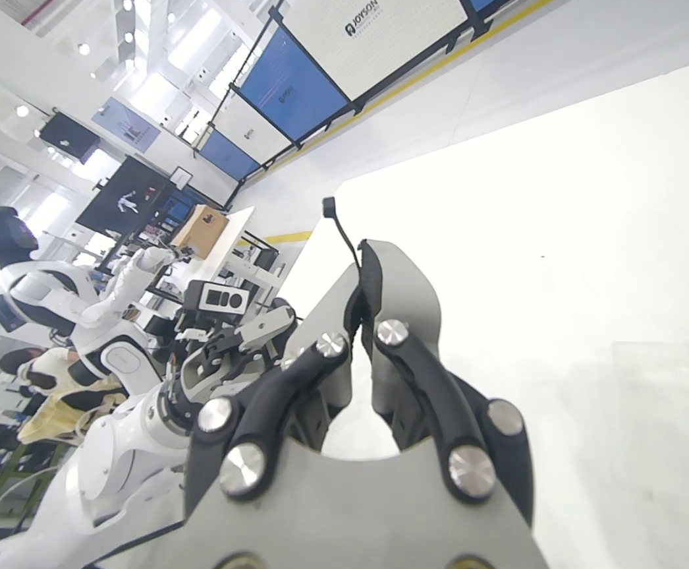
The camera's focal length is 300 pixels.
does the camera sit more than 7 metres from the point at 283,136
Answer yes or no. No.
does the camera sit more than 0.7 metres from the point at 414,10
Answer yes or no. Yes.
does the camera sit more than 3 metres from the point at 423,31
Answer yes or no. No.
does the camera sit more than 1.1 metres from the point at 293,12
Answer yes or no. Yes.
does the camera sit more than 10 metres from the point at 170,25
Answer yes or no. No.
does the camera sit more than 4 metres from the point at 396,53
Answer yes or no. No.
